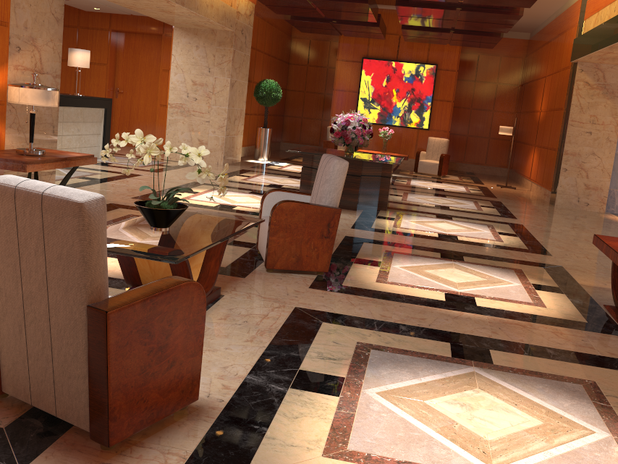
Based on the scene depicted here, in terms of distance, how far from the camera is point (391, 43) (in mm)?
16805

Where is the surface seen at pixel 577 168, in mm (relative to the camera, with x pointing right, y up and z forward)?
(5056, 1204, 12077)

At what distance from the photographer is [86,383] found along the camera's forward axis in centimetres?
237

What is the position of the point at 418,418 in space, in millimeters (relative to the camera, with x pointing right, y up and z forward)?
(499, -844, 2967)

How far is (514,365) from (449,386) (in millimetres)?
609

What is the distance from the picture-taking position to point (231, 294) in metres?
4.52

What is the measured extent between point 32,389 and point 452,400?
1911 mm

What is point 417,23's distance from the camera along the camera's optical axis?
12.8 meters

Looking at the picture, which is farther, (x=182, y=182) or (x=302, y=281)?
(x=182, y=182)

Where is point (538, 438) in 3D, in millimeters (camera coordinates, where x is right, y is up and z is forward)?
(1020, -913, 2902)

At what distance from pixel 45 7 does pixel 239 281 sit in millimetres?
4437

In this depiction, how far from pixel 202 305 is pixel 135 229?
55.9 inches

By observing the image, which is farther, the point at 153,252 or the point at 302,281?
the point at 302,281

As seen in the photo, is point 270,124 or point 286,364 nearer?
point 286,364

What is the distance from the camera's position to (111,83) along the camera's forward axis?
15025mm

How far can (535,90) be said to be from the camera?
1587cm

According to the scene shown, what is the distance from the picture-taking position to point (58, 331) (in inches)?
93.6

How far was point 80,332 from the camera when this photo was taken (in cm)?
231

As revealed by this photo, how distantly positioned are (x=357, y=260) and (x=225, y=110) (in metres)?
7.93

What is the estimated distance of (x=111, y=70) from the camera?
14929 mm

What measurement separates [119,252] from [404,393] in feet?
5.32

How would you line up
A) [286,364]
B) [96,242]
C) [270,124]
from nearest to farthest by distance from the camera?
1. [96,242]
2. [286,364]
3. [270,124]

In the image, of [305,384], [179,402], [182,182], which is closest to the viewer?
[179,402]
